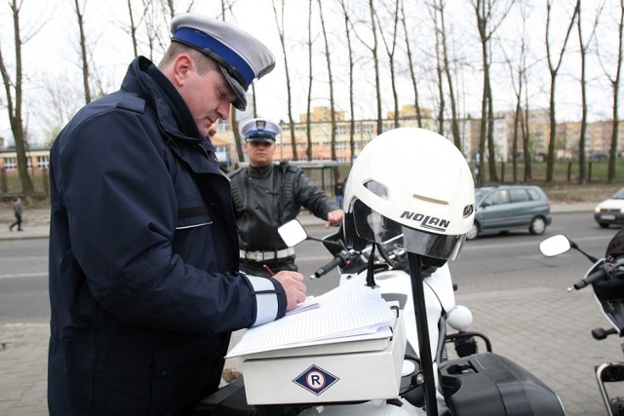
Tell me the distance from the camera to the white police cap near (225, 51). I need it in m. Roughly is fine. 1.4 meters
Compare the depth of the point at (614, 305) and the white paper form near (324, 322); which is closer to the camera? the white paper form near (324, 322)
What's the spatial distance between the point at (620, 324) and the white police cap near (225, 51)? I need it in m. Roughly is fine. 1.3 meters
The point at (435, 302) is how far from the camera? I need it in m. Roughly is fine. 1.9 meters
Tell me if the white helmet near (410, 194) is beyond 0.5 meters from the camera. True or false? true
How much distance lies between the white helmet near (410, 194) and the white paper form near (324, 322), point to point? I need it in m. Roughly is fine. 0.3 meters
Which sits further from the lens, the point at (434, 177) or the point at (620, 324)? the point at (620, 324)
